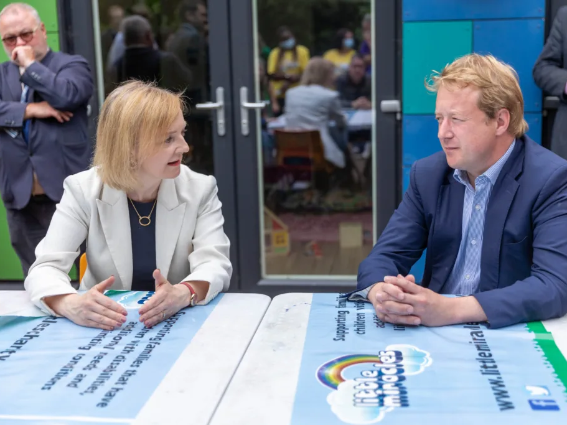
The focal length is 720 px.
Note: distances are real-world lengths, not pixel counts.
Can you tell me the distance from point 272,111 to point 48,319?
249cm

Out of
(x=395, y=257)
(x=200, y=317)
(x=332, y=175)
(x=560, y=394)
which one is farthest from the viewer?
(x=332, y=175)

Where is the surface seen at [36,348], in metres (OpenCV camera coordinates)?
(-0.55, 0.31, 1.63)

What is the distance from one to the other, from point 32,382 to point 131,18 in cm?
320

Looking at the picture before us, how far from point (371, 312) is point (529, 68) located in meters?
2.35

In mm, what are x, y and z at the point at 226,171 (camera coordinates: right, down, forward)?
(-323, -234, 4136)

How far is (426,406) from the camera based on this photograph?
4.23 ft

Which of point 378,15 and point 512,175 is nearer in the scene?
point 512,175

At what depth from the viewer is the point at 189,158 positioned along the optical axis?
174 inches

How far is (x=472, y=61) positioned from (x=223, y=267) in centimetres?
95

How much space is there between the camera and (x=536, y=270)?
6.15 feet

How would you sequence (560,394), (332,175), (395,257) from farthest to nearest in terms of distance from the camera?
1. (332,175)
2. (395,257)
3. (560,394)

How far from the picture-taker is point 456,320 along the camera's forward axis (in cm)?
171

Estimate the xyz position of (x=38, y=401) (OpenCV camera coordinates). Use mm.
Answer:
(-455, 352, 1352)

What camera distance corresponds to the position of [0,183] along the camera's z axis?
12.1 feet

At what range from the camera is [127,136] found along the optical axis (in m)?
2.19

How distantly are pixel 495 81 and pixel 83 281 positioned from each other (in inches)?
53.9

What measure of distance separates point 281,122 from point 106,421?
9.97 ft

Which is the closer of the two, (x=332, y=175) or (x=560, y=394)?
(x=560, y=394)

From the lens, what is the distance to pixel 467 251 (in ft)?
6.96

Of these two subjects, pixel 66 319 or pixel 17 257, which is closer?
pixel 66 319

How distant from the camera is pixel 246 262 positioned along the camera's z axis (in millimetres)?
4237

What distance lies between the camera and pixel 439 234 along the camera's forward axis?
84.3 inches
